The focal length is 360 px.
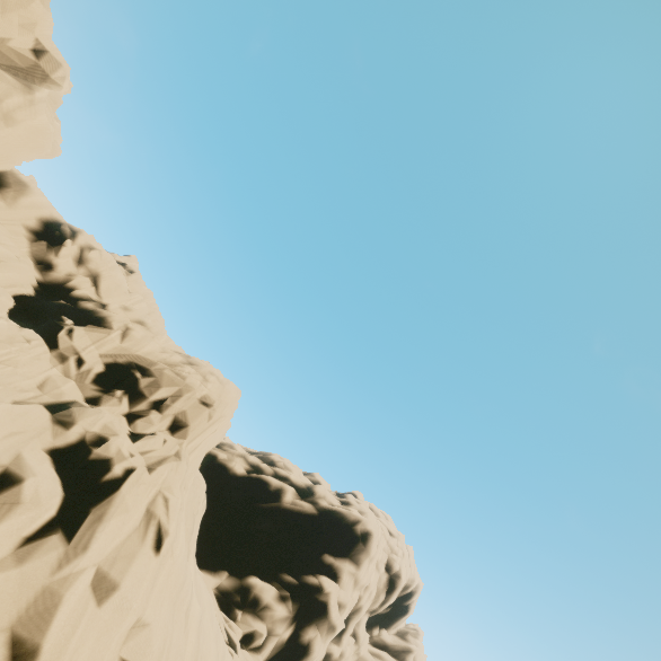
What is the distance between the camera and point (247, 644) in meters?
20.6

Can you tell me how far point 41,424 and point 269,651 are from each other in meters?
19.6

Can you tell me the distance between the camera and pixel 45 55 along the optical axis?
19058mm

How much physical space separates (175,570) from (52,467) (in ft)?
16.0

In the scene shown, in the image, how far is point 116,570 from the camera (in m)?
9.31

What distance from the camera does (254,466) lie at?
30.7m

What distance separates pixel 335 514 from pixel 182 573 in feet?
65.6

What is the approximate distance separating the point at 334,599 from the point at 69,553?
71.0 ft

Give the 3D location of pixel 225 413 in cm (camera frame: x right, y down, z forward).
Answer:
(-644, 505, 2184)

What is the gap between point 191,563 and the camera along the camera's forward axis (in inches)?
541

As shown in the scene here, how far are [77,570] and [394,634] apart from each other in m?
38.9

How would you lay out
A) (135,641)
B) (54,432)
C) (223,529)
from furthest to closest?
1. (223,529)
2. (54,432)
3. (135,641)

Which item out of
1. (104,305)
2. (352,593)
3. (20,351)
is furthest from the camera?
(352,593)

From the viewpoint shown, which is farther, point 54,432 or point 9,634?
point 54,432

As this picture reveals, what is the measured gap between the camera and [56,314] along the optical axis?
65.2 feet

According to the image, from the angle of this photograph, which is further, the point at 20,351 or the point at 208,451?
the point at 208,451

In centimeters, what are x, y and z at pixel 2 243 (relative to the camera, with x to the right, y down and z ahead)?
(-1866, -496, 2048)

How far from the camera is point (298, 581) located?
24.6 m

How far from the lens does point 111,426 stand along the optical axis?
46.1 feet

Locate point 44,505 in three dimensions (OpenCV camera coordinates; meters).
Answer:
(-7.59, 4.65, 9.48)

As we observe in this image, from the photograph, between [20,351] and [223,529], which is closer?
[20,351]

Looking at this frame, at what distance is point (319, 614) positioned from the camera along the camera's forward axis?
24198mm

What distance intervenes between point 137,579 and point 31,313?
16.6 metres
